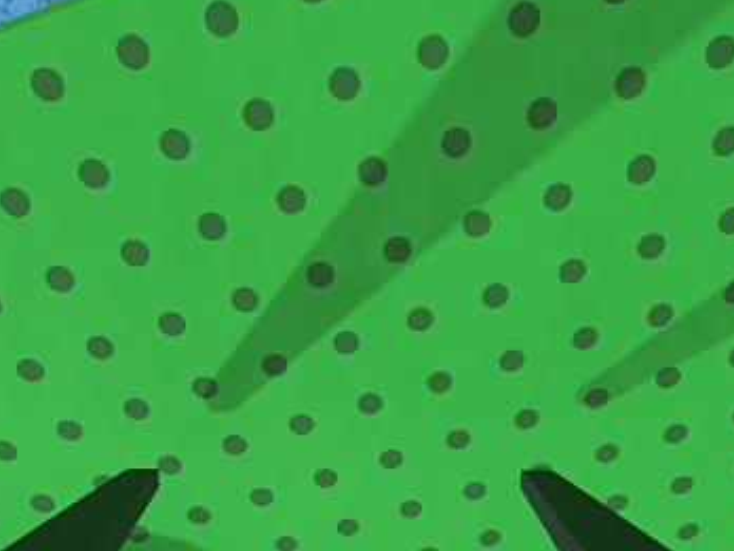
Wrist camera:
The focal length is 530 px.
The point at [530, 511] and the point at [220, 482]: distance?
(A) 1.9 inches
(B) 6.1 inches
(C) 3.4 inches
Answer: (C) 3.4 inches
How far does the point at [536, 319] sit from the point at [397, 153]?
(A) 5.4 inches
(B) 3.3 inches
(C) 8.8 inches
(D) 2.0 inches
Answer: (D) 2.0 inches
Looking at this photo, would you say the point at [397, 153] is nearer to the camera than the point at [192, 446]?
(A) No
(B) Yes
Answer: (B) Yes
